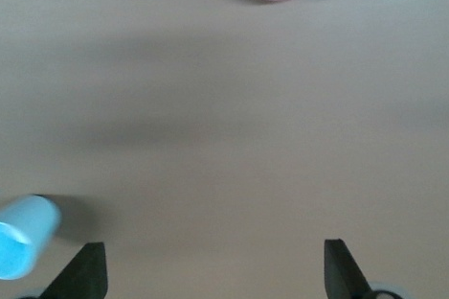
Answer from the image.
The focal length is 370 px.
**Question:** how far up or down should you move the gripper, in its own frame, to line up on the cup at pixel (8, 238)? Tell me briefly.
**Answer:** Move 125 millimeters down.

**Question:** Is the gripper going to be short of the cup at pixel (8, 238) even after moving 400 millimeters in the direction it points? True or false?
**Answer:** false

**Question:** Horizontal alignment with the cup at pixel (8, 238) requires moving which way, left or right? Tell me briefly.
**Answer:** For the cup at pixel (8, 238), it's left.

